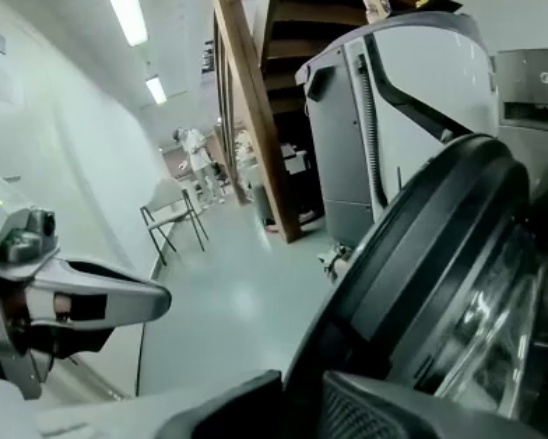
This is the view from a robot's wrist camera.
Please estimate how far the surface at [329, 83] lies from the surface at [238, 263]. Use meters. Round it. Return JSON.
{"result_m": 1.37}

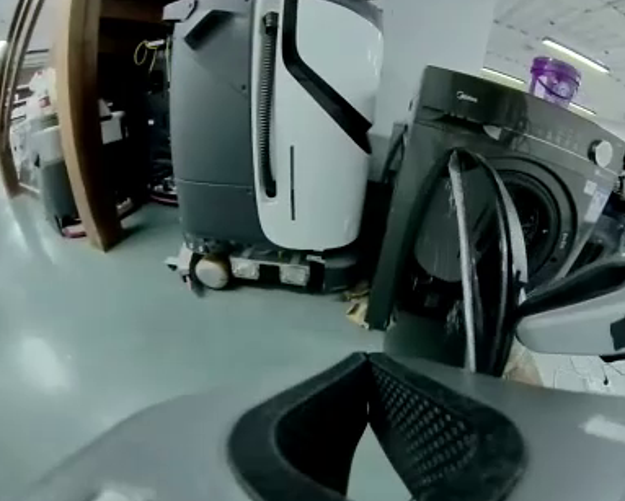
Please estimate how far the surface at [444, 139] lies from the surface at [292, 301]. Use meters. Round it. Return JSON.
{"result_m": 0.79}

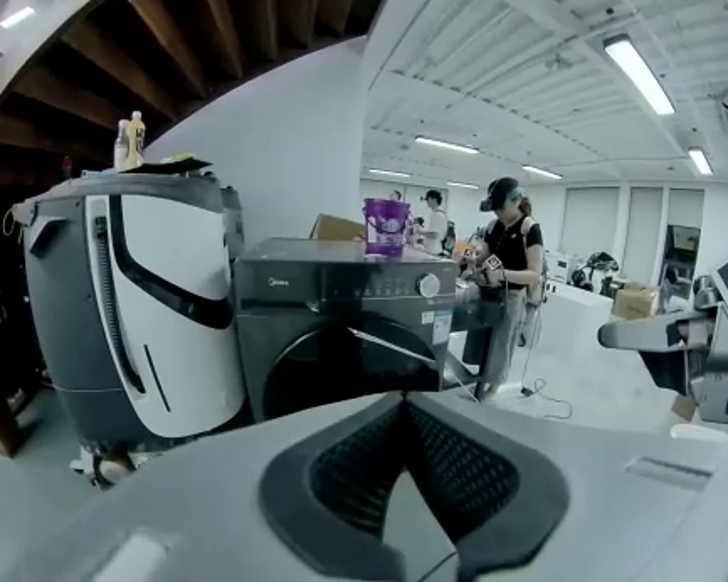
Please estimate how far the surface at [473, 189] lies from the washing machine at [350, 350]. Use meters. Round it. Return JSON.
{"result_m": 5.25}

